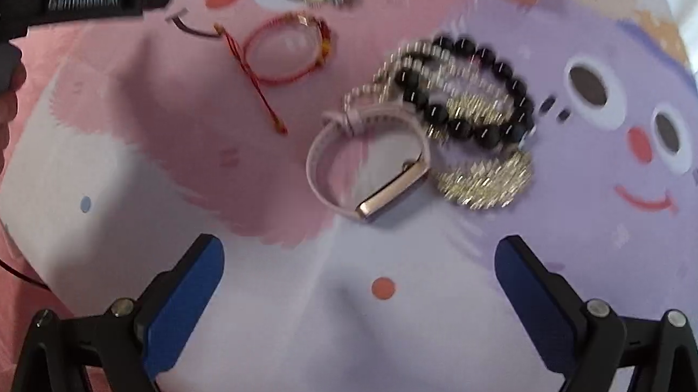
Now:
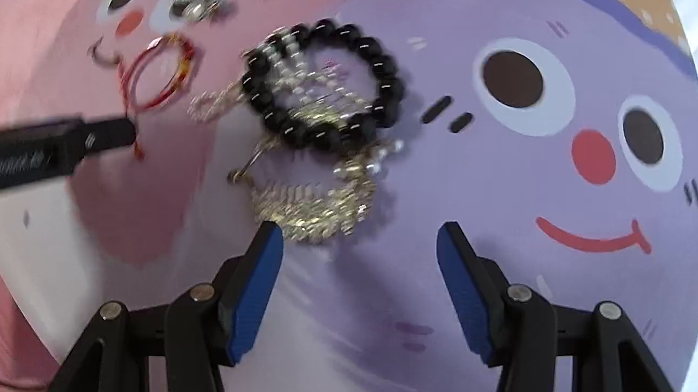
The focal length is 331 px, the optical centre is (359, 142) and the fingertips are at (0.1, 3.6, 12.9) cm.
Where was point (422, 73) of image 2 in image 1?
[533, 76]
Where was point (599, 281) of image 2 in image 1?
[651, 231]
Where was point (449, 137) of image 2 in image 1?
[558, 127]
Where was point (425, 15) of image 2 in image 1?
[527, 30]
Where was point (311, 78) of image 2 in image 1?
[457, 79]
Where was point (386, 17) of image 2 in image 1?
[499, 29]
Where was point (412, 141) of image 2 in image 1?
[537, 130]
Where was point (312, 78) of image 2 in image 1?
[458, 79]
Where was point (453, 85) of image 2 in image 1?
[553, 87]
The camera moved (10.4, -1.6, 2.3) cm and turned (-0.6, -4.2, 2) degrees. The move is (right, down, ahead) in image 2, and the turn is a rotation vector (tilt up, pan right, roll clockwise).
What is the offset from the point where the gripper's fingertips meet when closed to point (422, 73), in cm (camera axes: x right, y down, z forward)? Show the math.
In image 1: (533, 76)
Lens distortion: too large to triangulate
Depth by eye: about 18.0 cm
Right of the camera: about 3.5 cm
Down from the camera: about -3.9 cm
From the fingertips = (right, down, depth) - fingertips = (3.5, -3.9, 18.0) - (0.1, 3.6, 12.9) = (3.4, -7.5, 5.1) cm
Between the fingers? no
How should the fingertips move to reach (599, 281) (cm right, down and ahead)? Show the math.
In image 1: (651, 231)
Lens distortion: too large to triangulate
Depth by eye: about 12.6 cm
Right of the camera: about 12.4 cm
Down from the camera: about 7.2 cm
From the fingertips = (right, down, depth) - fingertips = (12.4, 7.2, 12.6) - (0.1, 3.6, 12.9) = (12.3, 3.6, -0.3) cm
Between the fingers? no
